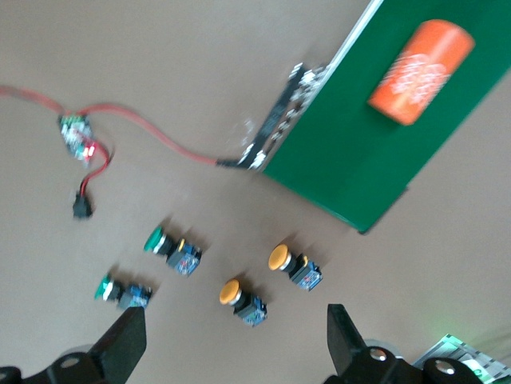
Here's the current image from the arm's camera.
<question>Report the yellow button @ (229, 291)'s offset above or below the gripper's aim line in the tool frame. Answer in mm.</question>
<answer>down 112</answer>
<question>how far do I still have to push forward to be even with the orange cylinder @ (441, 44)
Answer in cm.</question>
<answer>12.7</answer>
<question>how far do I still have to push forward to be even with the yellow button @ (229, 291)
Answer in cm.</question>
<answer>30.1</answer>
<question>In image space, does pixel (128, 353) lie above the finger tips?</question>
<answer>no</answer>
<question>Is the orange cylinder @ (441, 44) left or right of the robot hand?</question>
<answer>right</answer>
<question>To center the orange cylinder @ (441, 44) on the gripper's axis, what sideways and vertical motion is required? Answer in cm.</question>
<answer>right 17.4, then up 18.7</answer>
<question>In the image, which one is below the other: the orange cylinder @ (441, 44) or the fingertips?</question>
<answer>the fingertips</answer>
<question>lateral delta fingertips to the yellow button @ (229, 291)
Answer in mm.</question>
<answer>left 34</answer>
